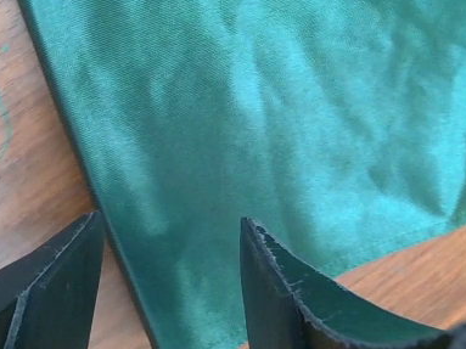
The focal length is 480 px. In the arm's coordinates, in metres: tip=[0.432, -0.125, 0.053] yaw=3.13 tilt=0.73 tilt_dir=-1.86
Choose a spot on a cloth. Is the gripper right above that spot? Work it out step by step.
Cloth: at (314, 44)
Going straight down, the gripper lands at: (152, 198)
Offset right in the image ≈ 0.066 m
Offset up in the image ≈ 0.060 m
Image right, in the arm's axes = (cos(yaw), sin(yaw)) = (cos(3.13), sin(3.13)) = (-1.000, 0.012)
Image up, in the arm's axes = (-sin(yaw), cos(yaw)) = (-0.012, -1.000)
Move = offset right · image right + offset up · image up = 0.066 · (-1.000, 0.012) + 0.060 · (-0.012, -1.000) = (-0.067, -0.059) m
Target = tip + move = (0.432, -0.125) + (-0.067, -0.059) = (0.365, -0.184) m
Length of the move = √((-0.067)² + (-0.059)²) = 0.089 m
Lined up (within 0.02 m)? 0.089 ≥ 0.02, so no
